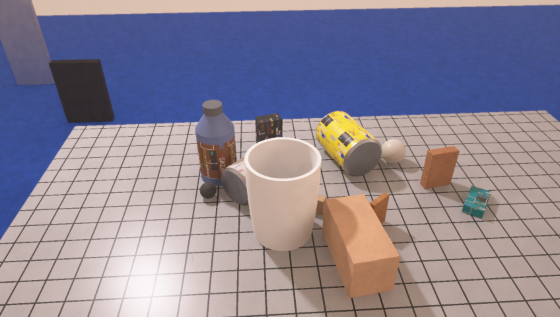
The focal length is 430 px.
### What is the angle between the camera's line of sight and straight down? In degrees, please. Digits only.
55

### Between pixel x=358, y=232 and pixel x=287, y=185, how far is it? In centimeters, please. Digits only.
11

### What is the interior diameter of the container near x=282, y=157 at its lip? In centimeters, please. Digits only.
9

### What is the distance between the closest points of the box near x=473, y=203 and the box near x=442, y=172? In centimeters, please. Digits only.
3

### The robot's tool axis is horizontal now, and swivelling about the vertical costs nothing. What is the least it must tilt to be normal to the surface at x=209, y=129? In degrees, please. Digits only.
34

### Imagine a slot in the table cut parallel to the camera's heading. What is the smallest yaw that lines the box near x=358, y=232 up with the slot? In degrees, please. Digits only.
12

